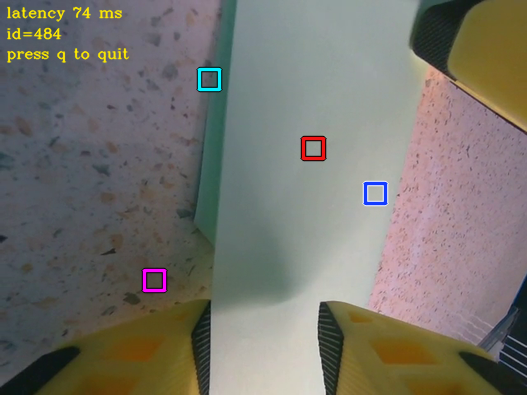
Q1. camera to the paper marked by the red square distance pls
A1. 103 mm

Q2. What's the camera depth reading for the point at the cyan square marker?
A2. 76 mm

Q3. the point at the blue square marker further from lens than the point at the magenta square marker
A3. yep

